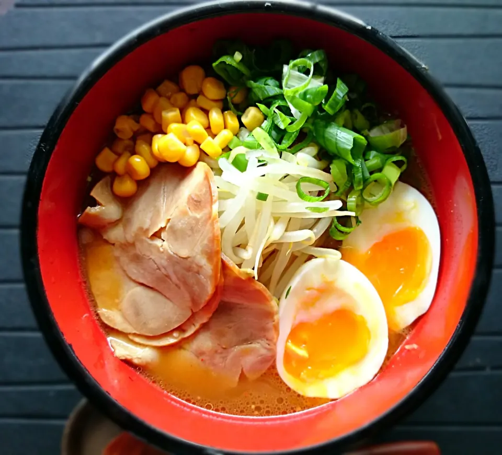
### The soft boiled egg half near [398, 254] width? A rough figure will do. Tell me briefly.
Measured across, the soft boiled egg half near [398, 254] comes to 4 cm.

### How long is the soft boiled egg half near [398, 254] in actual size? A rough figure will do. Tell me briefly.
End to end, the soft boiled egg half near [398, 254] spans about 6 cm.

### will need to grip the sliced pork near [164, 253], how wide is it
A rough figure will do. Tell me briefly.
To fit around the sliced pork near [164, 253], the fingers should spread 6 cm.

